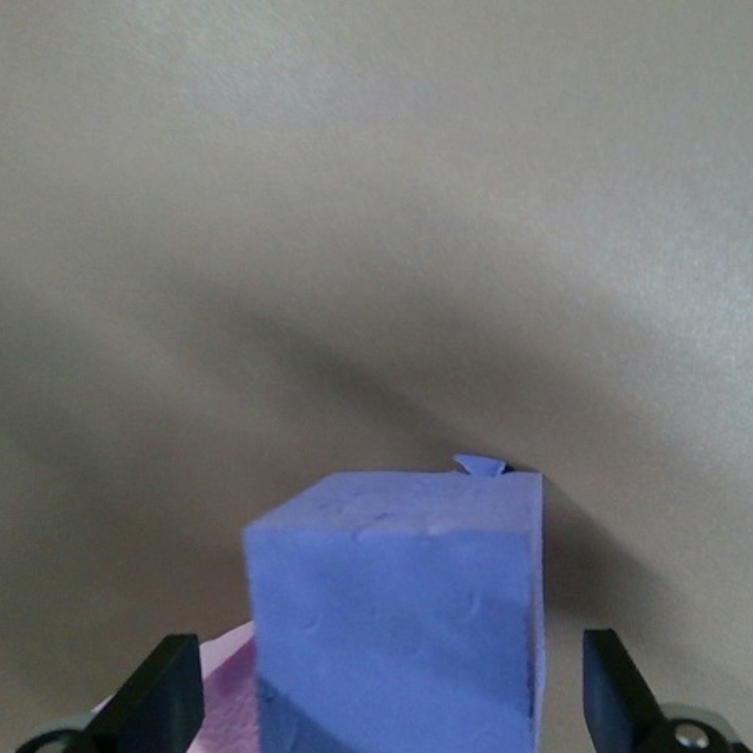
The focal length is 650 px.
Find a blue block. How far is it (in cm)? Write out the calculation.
Location: (396, 579)
Edge pixels: (257, 638), (542, 638)
Size in the image = 542 - 257 = 285 px
Real size ≈ 5.8 cm
Distance from the camera = focal length × real size / size in the image = 650 × 5.8 / 285 = 13.2 cm
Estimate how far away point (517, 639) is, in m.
0.121
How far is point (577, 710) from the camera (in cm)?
18.4
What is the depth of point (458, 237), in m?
0.178
